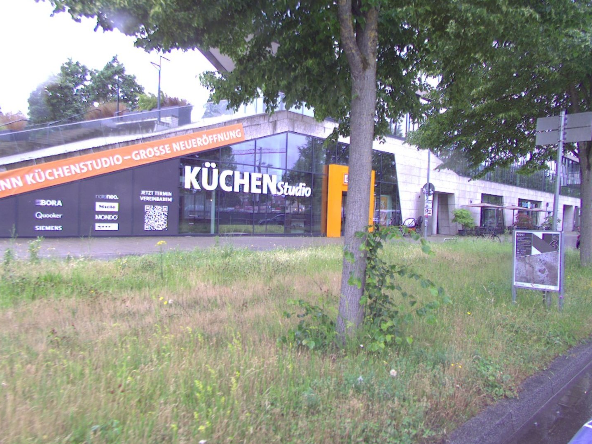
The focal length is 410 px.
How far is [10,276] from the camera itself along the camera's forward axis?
5.41 meters

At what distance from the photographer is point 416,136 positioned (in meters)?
12.8

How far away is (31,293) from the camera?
5300mm

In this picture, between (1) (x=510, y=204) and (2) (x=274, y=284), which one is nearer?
(2) (x=274, y=284)

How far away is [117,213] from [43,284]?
425 inches

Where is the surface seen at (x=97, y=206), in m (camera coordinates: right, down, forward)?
(-7.62, -0.58, 15.22)

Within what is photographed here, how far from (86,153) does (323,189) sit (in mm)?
13034

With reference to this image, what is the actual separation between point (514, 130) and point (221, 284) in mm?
10402

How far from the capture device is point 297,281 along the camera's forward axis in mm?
6928

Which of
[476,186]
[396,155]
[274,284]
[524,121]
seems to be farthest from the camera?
[476,186]

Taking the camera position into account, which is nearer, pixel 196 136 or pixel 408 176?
pixel 196 136

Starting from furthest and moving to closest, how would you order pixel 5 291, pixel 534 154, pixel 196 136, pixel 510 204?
pixel 510 204 > pixel 196 136 > pixel 534 154 > pixel 5 291

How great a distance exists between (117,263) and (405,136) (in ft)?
29.8

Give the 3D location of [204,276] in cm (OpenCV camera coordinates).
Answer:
(-163, 93, 714)

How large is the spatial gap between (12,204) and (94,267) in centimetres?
915

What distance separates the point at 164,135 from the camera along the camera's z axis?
1684 centimetres

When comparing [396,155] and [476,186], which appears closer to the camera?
[396,155]

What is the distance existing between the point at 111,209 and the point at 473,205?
3146 centimetres

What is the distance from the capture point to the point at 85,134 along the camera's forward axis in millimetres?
19793

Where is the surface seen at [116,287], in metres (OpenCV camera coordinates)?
(-2.67, 0.94, 5.93)

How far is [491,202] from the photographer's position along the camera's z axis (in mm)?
38412

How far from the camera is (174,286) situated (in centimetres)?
617

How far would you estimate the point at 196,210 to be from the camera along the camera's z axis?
1731 inches
